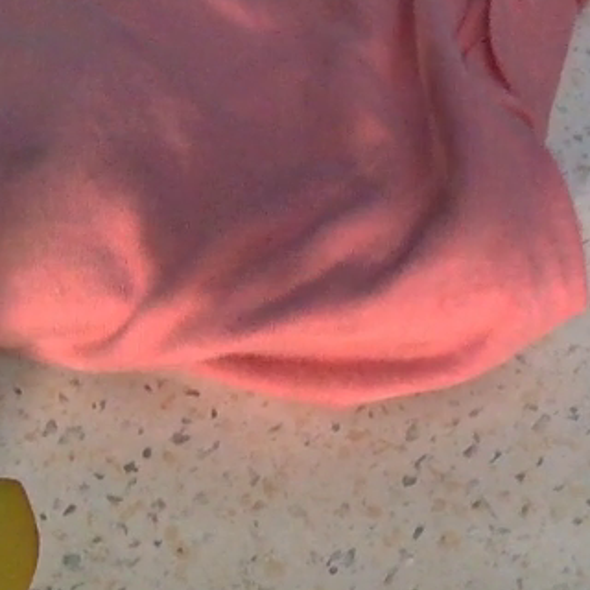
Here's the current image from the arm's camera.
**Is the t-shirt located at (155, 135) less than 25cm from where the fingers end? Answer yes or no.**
Yes.

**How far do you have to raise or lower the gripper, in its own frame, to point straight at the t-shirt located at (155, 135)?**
Up 2.1cm.

